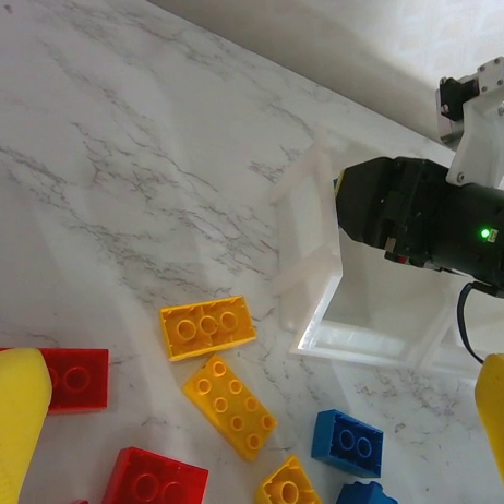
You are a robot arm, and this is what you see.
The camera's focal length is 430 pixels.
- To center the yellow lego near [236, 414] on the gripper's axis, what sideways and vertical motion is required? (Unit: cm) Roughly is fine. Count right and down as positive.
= -2, 16
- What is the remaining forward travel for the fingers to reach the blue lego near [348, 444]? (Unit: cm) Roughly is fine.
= 12
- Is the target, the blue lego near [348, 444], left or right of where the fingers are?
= right
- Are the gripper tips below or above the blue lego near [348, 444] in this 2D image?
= above
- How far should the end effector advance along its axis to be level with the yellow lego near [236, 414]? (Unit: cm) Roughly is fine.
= 12
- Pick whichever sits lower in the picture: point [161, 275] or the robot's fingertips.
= the robot's fingertips
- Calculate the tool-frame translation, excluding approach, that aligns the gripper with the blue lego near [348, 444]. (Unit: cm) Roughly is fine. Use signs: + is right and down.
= 6, 20
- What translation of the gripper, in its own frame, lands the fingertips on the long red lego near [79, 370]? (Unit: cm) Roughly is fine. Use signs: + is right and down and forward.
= -10, 10, 9
